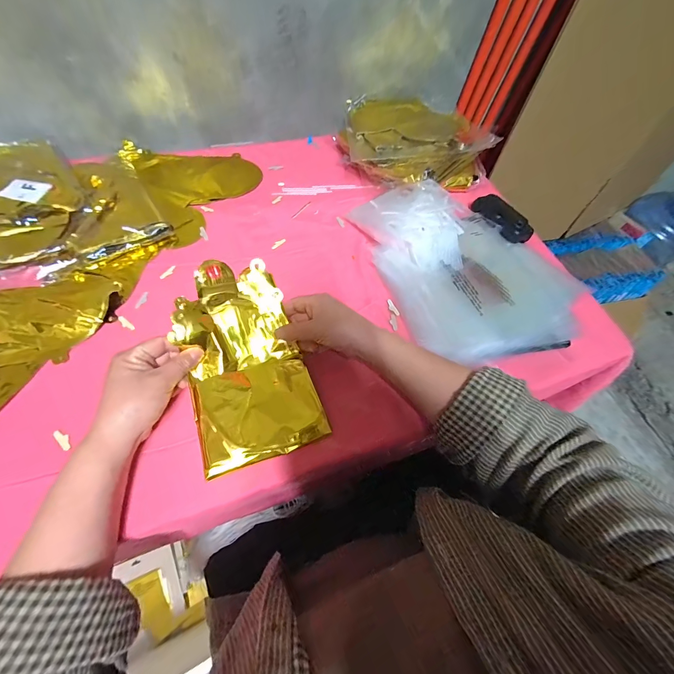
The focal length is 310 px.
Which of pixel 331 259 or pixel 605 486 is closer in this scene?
pixel 605 486

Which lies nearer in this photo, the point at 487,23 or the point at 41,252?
the point at 41,252

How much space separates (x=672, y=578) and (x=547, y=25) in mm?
857

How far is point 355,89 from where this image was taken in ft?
1.876

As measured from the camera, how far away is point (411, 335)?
1.342 feet

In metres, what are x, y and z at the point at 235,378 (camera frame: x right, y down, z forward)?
(-0.113, 0.046, 0.342)

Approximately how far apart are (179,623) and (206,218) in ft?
3.208

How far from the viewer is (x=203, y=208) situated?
49.8 cm

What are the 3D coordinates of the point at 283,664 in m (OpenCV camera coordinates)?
(-0.032, 0.199, 0.186)

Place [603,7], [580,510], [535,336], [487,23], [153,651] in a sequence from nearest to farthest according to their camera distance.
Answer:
[580,510] < [535,336] < [487,23] < [603,7] < [153,651]

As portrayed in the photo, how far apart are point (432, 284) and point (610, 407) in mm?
1206

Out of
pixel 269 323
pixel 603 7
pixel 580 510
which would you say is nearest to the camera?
pixel 580 510

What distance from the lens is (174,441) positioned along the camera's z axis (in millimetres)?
400

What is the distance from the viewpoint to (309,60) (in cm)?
51.5

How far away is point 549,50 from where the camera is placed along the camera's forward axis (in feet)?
1.927

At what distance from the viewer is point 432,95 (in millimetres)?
620

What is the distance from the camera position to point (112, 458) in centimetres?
26.0

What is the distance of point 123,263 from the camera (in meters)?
0.445

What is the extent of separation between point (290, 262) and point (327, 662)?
43.0cm

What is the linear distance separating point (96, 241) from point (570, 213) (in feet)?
3.761

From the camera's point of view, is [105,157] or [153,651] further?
[153,651]

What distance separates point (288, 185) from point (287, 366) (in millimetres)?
363

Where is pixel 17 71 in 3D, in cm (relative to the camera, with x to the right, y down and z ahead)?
(-42.9, -35.6, 41.1)
